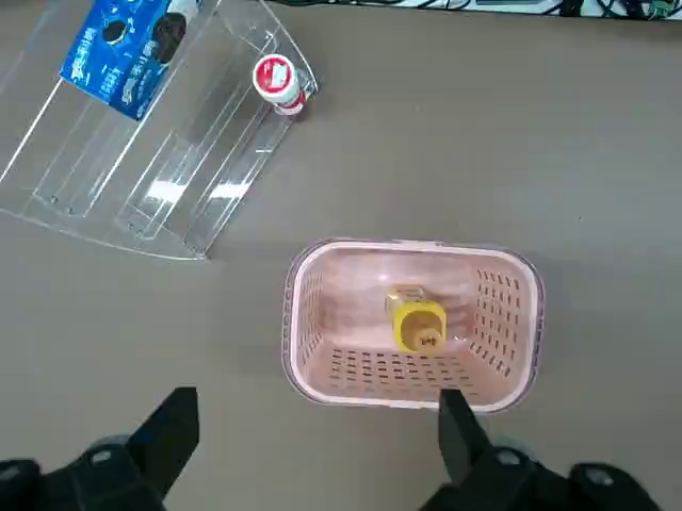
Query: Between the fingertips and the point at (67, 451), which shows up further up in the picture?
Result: The fingertips.
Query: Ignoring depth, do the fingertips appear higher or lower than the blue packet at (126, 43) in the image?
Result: Lower.
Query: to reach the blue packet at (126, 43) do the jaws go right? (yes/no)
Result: No.
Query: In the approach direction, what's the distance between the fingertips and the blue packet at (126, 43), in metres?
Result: 0.25 m.
